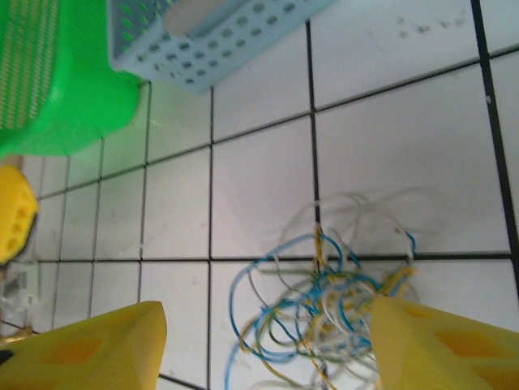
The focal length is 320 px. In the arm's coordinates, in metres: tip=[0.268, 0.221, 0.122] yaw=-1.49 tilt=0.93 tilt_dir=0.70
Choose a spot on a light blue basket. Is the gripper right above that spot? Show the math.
Light blue basket: at (191, 62)
Going straight down, the gripper lands at: (387, 296)
Error right in the picture ~ -0.117 m
Error up in the picture ~ 0.177 m
Picture right, in the arm's axes = (cos(yaw), sin(yaw)) = (cos(-1.49), sin(-1.49)) = (0.081, -0.997)
Picture up, in the arm's axes = (-sin(yaw), cos(yaw)) = (0.997, 0.081)
Move = error right * picture right + error up * picture up = -0.117 * (0.081, -0.997) + 0.177 * (0.997, 0.081) = (0.167, 0.131) m
New position = tip + move = (0.268, 0.221) + (0.167, 0.131) = (0.435, 0.352) m
Length of the move = sqrt(0.167**2 + 0.131**2) = 0.212 m
Lined up (within 0.02 m)? 0.212 >= 0.02, so no
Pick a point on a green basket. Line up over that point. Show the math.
Green basket: at (63, 99)
Going straight down, the gripper lands at: (387, 296)
Error right in the picture ~ -0.231 m
Error up in the picture ~ 0.167 m
Picture right, in the arm's axes = (cos(yaw), sin(yaw)) = (cos(-1.49), sin(-1.49)) = (0.081, -0.997)
Picture up, in the arm's axes = (-sin(yaw), cos(yaw)) = (0.997, 0.081)
Move = error right * picture right + error up * picture up = -0.231 * (0.081, -0.997) + 0.167 * (0.997, 0.081) = (0.148, 0.244) m
New position = tip + move = (0.268, 0.221) + (0.148, 0.244) = (0.416, 0.465) m
Length of the move = sqrt(0.148**2 + 0.244**2) = 0.285 m
Lined up before the move (within 0.02 m)? 0.285 >= 0.02, so no
